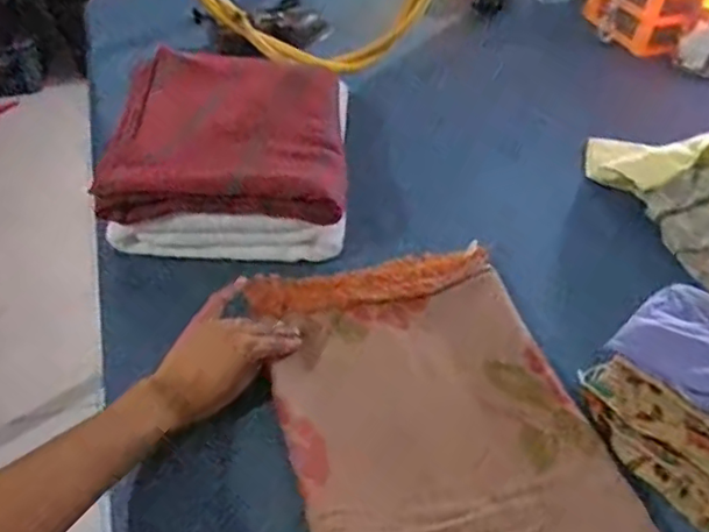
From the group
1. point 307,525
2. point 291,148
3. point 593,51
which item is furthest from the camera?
point 593,51

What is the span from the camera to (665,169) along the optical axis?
0.761 meters

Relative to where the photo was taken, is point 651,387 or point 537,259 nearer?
point 651,387

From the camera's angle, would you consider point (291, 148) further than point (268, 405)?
Yes

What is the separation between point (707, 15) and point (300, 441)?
90.3 cm

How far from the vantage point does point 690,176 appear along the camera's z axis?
754 mm

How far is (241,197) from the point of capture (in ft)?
2.269

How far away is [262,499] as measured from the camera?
0.533 m

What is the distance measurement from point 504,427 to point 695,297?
0.224 m

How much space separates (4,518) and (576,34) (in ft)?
3.818

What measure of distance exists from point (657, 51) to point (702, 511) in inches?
31.79

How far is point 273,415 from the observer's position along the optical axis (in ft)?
1.911

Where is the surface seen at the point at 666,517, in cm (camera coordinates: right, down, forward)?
(24.1, 19.5, 53.6)

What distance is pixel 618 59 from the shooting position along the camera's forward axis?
3.826 ft

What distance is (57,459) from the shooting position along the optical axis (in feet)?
1.443

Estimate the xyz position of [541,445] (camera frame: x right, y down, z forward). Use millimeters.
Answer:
(155, 149, 568)

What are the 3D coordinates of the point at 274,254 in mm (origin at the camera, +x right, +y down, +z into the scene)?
(-87, -12, 721)

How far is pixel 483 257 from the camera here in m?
0.717

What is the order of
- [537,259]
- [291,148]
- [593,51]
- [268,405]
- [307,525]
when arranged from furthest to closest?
[593,51] > [537,259] > [291,148] > [268,405] > [307,525]

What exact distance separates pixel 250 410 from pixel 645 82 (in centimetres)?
89.1

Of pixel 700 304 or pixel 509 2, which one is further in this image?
pixel 509 2

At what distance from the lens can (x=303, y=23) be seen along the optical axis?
3.850ft

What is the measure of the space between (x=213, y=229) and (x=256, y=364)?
0.178 m
